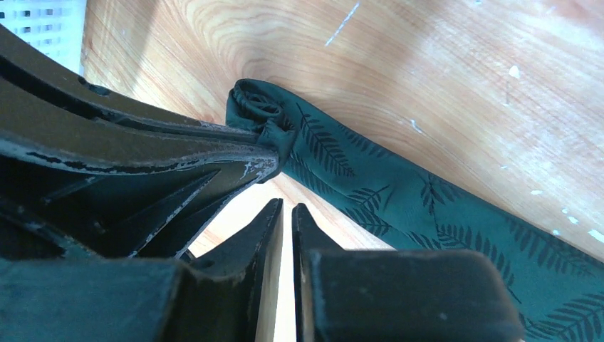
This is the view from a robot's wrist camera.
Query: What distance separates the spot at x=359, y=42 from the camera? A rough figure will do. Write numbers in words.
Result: one hundred thirty-five millimetres
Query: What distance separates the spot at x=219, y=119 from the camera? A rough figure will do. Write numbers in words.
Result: one hundred ninety-three millimetres
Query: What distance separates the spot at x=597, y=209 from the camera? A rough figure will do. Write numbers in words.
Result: one hundred eleven millimetres
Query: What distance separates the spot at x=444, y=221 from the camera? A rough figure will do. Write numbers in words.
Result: one hundred thirty-one millimetres
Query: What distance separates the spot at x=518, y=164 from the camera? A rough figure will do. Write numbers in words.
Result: one hundred nineteen millimetres
